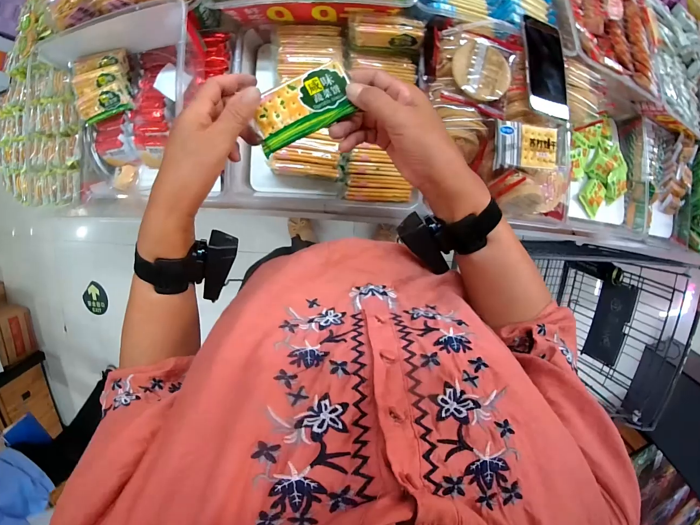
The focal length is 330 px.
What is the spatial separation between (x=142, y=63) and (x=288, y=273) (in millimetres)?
467

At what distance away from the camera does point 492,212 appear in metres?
0.300

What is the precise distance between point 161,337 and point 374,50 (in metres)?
0.488

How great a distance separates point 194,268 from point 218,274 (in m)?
0.027

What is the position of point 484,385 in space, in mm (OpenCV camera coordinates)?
(92, 80, 196)

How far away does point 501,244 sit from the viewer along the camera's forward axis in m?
0.303

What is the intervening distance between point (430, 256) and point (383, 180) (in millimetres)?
181

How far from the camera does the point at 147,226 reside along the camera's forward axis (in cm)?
24.9

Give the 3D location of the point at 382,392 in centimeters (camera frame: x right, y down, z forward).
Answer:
(2.2, 7.8, 19.0)

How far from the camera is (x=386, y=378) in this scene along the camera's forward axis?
0.201m

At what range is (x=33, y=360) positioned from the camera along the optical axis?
1279mm

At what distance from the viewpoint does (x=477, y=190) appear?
11.45 inches

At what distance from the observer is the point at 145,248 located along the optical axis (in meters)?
0.252

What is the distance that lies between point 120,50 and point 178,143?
334mm

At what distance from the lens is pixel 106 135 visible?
0.445 meters

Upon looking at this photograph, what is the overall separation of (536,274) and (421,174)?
16.0 cm

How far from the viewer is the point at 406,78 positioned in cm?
47.1

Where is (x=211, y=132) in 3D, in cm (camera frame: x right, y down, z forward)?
(-11.2, -10.9, 24.4)
